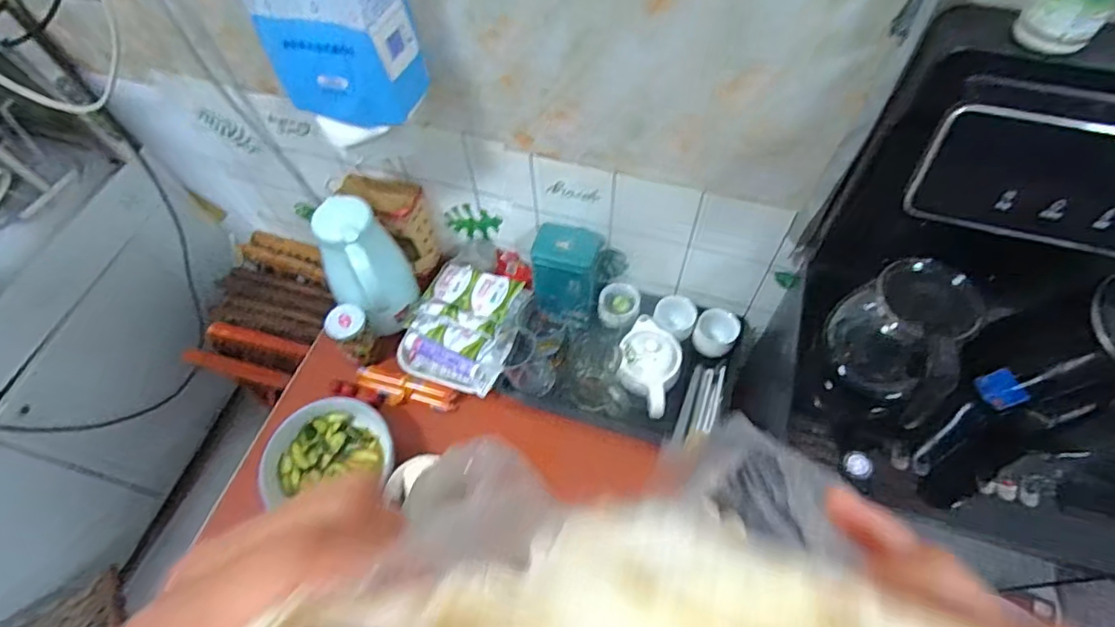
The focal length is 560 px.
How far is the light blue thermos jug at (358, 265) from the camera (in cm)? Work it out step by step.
Opposite edges: (323, 200), (402, 330)
Real size ≈ 23.5 cm
Apparent size = √((402 - 323)² + (330 - 200)²) = 152 px
Distance from the camera = focal length × real size / apparent size = 560 × 23.5 / 152 = 86.6 cm
